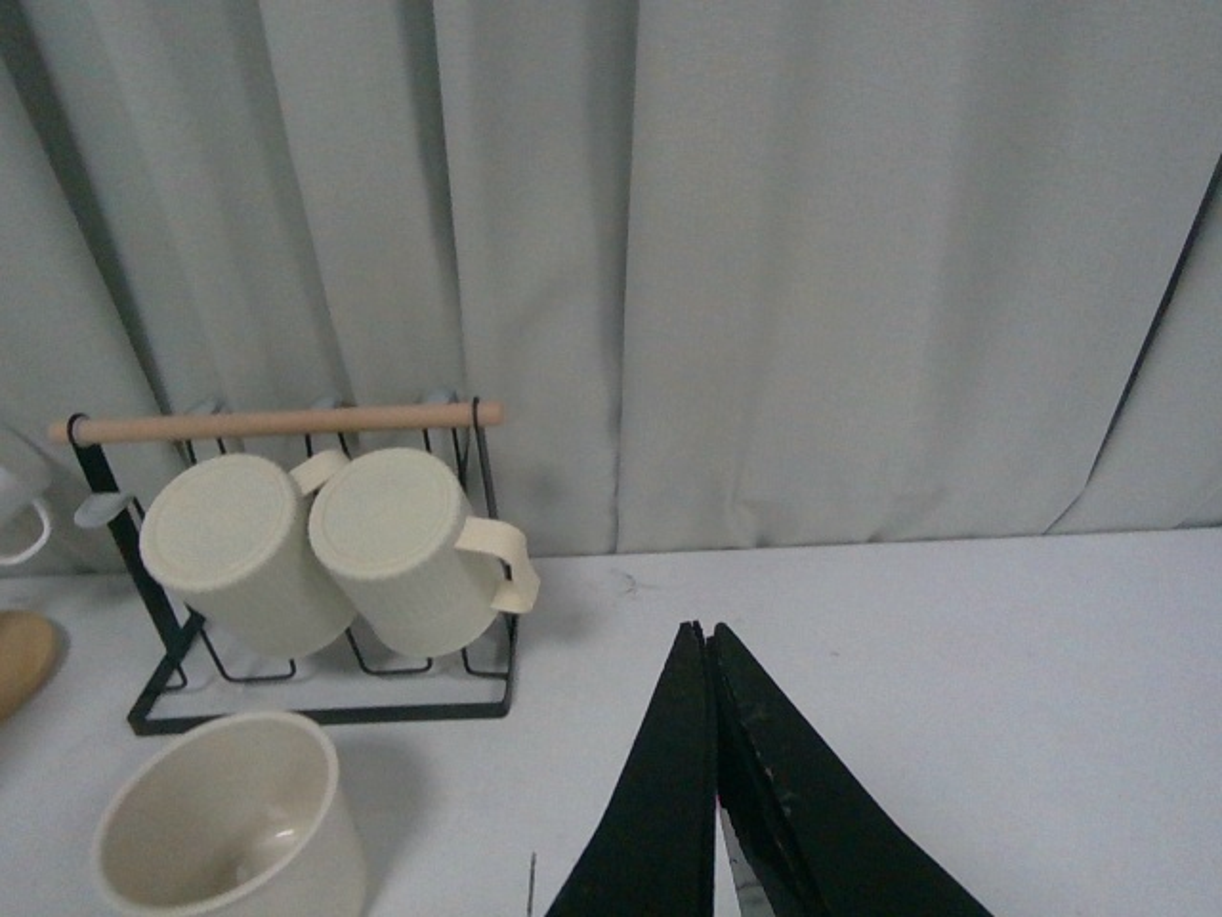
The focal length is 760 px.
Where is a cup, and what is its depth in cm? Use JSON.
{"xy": [430, 572], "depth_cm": 35.8}
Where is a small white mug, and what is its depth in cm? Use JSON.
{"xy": [222, 533], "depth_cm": 35.6}
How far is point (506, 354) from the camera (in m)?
0.452
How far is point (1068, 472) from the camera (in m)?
0.536
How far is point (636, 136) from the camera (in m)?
0.384
